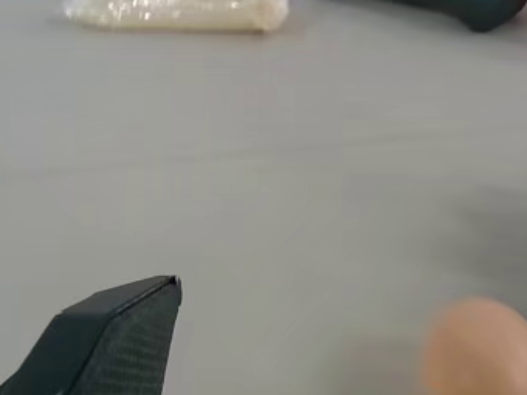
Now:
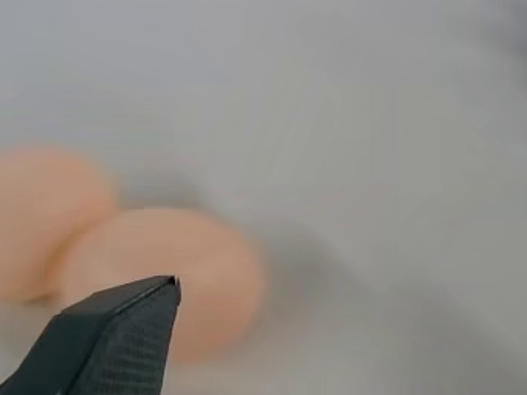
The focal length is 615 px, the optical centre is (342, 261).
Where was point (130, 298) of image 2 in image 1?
on the gripper
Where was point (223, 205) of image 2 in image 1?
out of view
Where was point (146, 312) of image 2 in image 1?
on the gripper
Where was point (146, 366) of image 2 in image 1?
on the gripper
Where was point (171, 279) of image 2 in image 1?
on the gripper
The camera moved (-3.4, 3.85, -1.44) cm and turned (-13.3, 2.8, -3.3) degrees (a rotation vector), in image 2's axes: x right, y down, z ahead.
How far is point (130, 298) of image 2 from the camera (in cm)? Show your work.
In image 1: it moves with the camera, so can't triangulate
Depth by eye ≈ 8.5 cm
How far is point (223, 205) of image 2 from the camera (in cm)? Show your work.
In image 1: out of view, so can't triangulate
Depth by eye ≈ 19.0 cm
